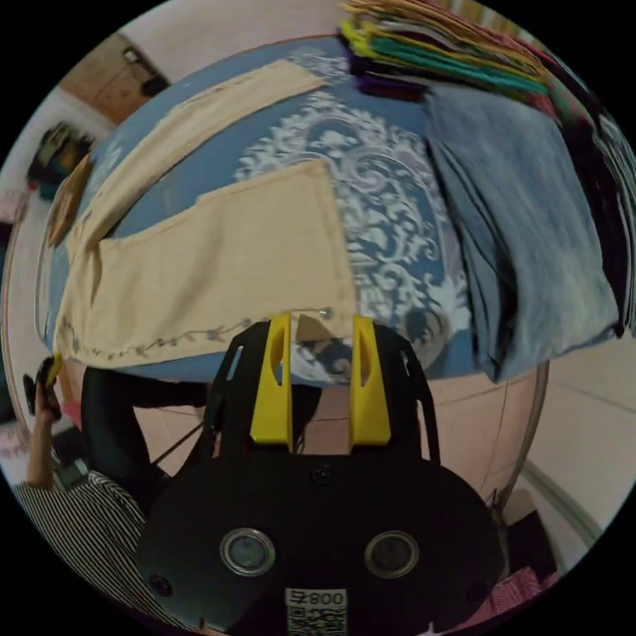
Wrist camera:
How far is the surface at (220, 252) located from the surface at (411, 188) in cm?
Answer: 28.3 centimeters or so.
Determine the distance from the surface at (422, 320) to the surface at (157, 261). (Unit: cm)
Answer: Roughly 42.1 centimeters in a straight line.
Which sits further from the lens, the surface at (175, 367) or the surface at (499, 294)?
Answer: That's the surface at (175, 367).
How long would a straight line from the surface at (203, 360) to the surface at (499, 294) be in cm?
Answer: About 38.4 centimeters.
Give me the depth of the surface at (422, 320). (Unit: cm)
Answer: Approximately 22.4 centimeters.
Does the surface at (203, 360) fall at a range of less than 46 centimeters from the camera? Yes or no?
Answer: yes
